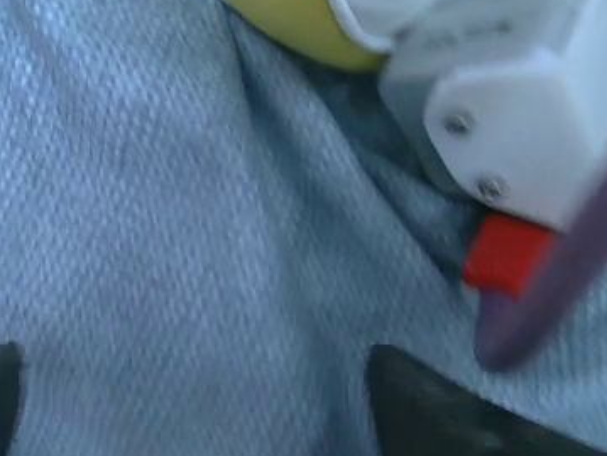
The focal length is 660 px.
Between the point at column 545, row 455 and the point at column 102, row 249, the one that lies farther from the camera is the point at column 102, row 249.
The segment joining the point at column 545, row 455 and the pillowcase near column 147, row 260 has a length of 10 centimetres.
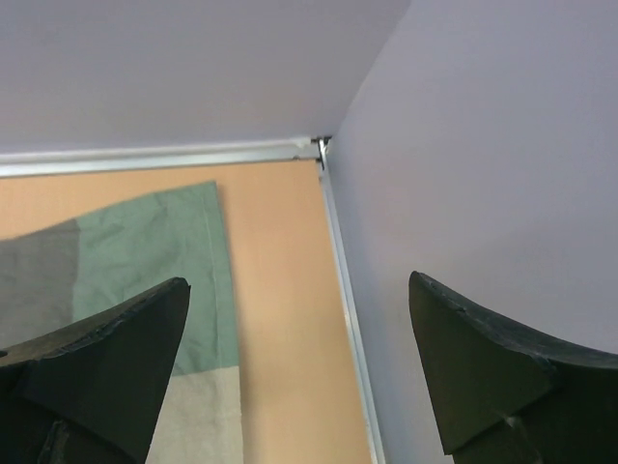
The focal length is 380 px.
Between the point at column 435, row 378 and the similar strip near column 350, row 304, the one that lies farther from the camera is the similar strip near column 350, row 304.
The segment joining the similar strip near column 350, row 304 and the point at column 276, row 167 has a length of 20 centimetres.
